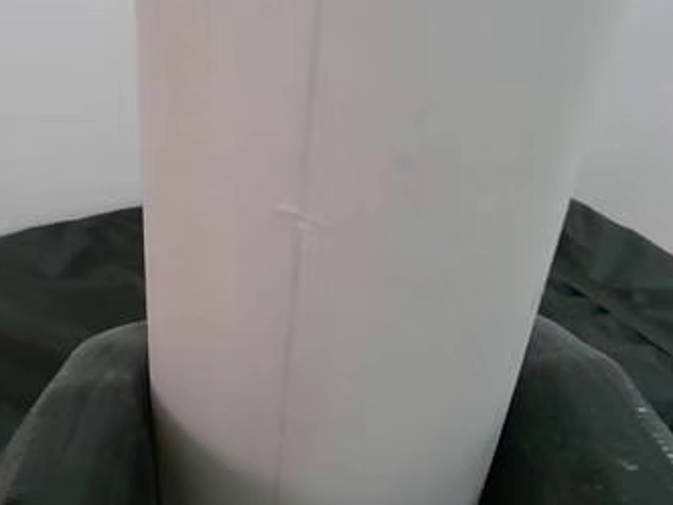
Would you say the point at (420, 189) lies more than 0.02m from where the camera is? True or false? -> True
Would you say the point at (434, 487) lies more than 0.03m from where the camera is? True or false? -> True
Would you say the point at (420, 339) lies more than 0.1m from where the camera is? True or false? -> False
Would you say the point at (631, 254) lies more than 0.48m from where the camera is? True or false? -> True
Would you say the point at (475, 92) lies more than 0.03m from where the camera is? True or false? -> True
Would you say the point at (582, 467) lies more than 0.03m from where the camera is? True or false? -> True
